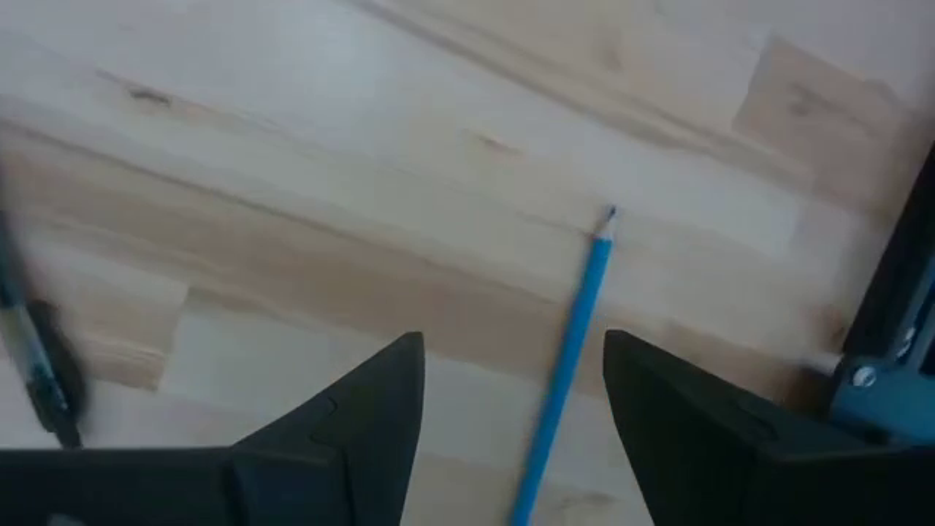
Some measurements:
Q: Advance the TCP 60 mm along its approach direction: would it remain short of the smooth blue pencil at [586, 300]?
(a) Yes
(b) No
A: (a) Yes
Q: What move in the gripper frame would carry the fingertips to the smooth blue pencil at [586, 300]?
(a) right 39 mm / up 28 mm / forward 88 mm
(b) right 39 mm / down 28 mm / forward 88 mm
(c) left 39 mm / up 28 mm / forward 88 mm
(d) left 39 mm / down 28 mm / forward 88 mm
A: (b) right 39 mm / down 28 mm / forward 88 mm
